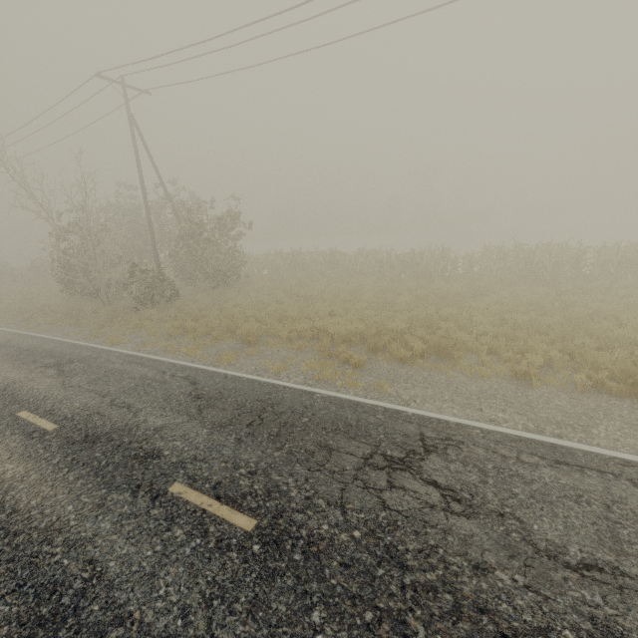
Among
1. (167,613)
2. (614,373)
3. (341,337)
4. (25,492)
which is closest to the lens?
(167,613)

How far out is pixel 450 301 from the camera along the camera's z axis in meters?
13.2

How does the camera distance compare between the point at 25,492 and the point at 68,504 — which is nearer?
the point at 68,504

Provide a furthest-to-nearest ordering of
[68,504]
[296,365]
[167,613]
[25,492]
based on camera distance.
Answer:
1. [296,365]
2. [25,492]
3. [68,504]
4. [167,613]

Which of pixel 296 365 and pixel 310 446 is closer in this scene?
pixel 310 446

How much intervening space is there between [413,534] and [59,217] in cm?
2426

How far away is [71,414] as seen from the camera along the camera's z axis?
25.6 feet

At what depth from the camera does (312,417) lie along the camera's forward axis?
6.86 metres

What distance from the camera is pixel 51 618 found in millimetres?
3697

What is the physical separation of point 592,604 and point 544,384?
5147mm

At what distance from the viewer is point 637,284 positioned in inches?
509

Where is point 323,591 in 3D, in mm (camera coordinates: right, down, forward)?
(51, 3125, 3656)

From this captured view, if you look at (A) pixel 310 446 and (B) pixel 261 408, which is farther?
(B) pixel 261 408

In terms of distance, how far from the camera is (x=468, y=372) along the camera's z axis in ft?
27.6

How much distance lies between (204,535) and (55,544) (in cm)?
219

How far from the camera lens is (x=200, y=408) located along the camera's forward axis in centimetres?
756

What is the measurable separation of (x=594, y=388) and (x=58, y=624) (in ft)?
32.8

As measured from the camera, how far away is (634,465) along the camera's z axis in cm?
500

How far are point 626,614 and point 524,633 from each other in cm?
108

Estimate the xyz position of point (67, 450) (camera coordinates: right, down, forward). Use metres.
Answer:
(-5.14, 2.67, 6.51)

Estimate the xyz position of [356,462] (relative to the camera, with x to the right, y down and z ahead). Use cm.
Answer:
(64, 246, 549)

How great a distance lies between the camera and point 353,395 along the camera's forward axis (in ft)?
25.7

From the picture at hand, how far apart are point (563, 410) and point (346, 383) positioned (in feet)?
15.4
